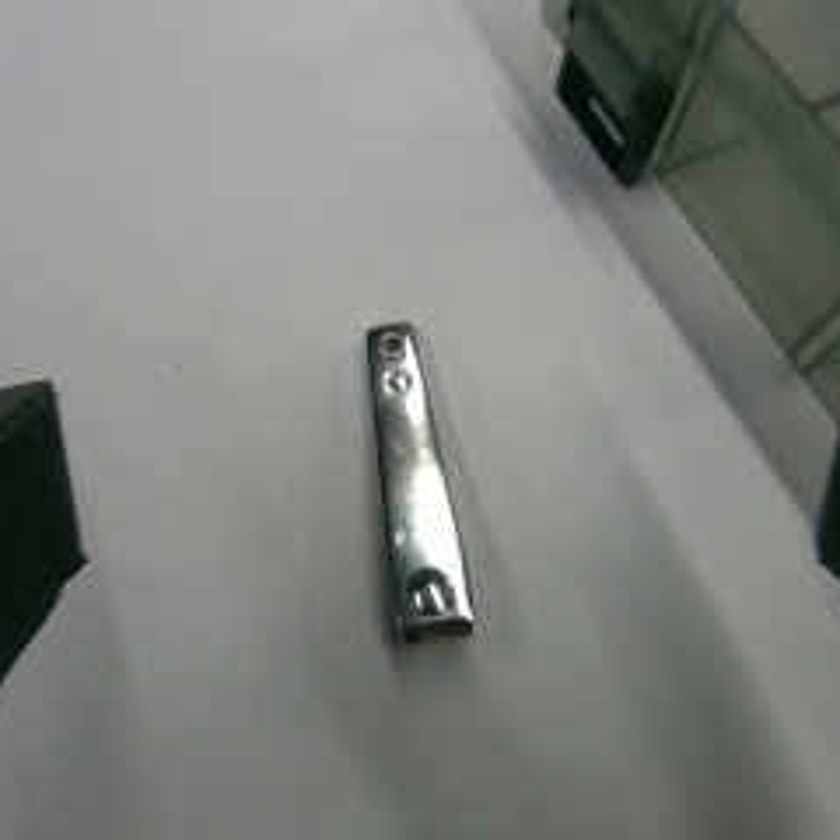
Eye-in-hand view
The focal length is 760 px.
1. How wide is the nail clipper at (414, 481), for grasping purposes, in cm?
I'd estimate 1 centimetre.
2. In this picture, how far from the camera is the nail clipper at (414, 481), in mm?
It's 129 millimetres away.
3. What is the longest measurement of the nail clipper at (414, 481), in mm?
Around 56 millimetres long.
